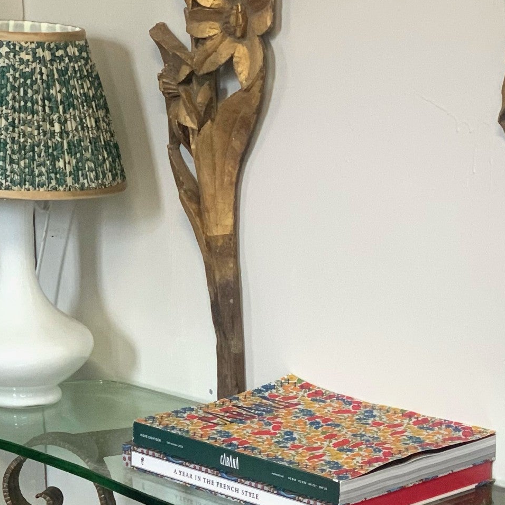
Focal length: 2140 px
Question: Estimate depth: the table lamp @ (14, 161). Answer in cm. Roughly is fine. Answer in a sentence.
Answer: Seen from the camera, the table lamp @ (14, 161) lies at a depth of 227cm.

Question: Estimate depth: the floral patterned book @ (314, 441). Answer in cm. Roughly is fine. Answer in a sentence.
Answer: Seen from the camera, the floral patterned book @ (314, 441) lies at a depth of 216cm.

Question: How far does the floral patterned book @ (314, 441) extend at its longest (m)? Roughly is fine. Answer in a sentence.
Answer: Taking its longest dimension, the floral patterned book @ (314, 441) measures about 0.37m.

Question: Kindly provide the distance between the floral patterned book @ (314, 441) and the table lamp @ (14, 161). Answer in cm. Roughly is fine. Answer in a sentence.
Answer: The distance of the floral patterned book @ (314, 441) from the table lamp @ (14, 161) is about 45cm.

